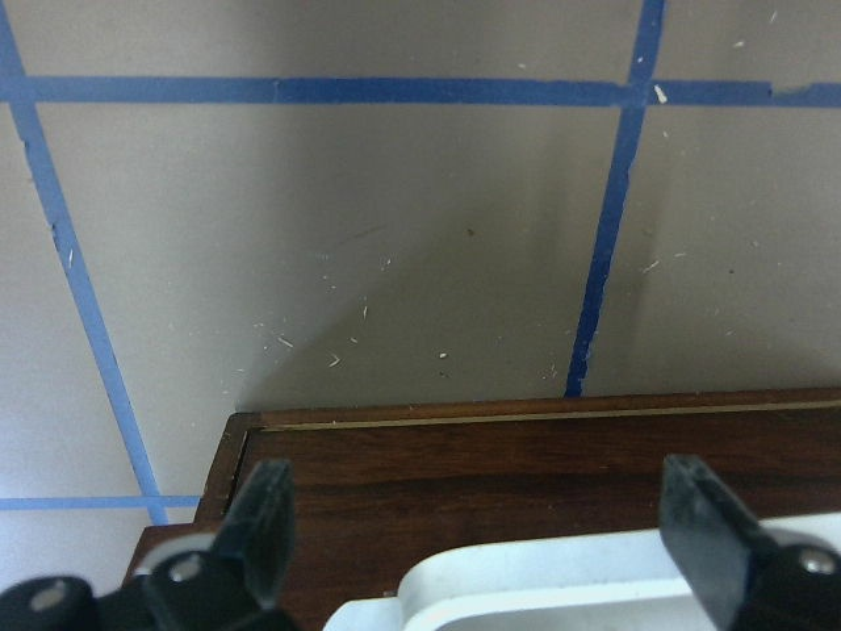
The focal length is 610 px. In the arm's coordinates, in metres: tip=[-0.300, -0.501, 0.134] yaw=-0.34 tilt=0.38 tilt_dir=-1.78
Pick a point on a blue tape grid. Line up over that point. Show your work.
Blue tape grid: at (21, 91)
Spot straight below the gripper: (445, 231)
Offset right in the picture ≈ -0.161 m
Offset up in the picture ≈ 0.066 m
Picture right, in the arm's axes = (cos(yaw), sin(yaw)) = (cos(-0.34), sin(-0.34)) = (0.943, -0.333)
Picture up, in the arm's axes = (-sin(yaw), cos(yaw)) = (0.333, 0.943)
Move = offset right · picture right + offset up · picture up = -0.161 · (0.943, -0.333) + 0.066 · (0.333, 0.943) = (-0.130, 0.116) m
New position = tip + move = (-0.300, -0.501) + (-0.130, 0.116) = (-0.430, -0.385) m
Length of the move = √((-0.130)² + 0.116²) = 0.174 m
Lined up to begin with (within 0.02 m)? 0.174 ≥ 0.02, so no
